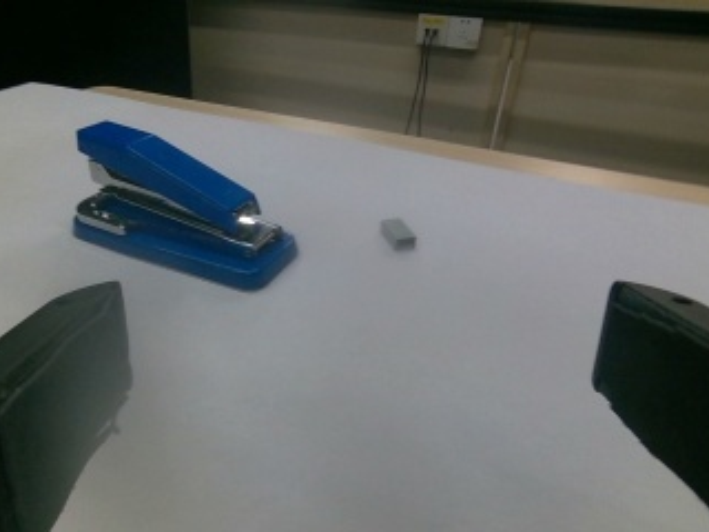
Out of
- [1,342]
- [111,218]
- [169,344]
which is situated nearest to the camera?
[1,342]

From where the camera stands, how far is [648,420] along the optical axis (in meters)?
0.080

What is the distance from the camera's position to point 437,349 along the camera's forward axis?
215 millimetres

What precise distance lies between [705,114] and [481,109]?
0.541m

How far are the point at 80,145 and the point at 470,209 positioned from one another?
0.244 metres

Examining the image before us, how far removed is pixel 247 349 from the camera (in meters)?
0.207

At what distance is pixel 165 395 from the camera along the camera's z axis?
0.183 metres

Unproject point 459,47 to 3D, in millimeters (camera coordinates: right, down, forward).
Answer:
(290, -606, 1358)

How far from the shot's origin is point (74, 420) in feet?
0.222

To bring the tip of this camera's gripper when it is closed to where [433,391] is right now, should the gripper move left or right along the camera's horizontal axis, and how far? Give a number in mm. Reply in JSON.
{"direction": "right", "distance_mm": 31}

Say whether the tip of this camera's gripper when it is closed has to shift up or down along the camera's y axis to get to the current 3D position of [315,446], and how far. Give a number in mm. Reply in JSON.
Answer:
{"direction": "down", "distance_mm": 58}

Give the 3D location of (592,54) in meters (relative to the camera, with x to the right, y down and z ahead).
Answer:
(0.614, -0.548, 1.290)

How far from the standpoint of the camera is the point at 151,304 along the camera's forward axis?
22.7cm

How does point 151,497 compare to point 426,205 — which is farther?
point 426,205

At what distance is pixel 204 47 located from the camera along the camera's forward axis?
5.110ft

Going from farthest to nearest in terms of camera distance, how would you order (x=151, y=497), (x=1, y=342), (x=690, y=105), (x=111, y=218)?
1. (x=690, y=105)
2. (x=111, y=218)
3. (x=151, y=497)
4. (x=1, y=342)

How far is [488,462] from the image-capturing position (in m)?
0.170

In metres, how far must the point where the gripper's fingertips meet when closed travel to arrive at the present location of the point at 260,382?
0.097

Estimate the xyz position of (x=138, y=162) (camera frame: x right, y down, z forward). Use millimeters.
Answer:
(-114, -54, 246)

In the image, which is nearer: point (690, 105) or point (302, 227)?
point (302, 227)

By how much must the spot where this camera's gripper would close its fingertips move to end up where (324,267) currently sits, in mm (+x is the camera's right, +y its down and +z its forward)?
(-16, -6, 150)

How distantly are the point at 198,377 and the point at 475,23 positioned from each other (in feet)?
4.542

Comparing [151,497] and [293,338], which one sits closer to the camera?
[151,497]

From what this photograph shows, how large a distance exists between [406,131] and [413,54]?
22.2 cm

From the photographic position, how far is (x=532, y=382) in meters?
0.203

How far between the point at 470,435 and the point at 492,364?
0.131ft

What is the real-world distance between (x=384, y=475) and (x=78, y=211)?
0.731ft
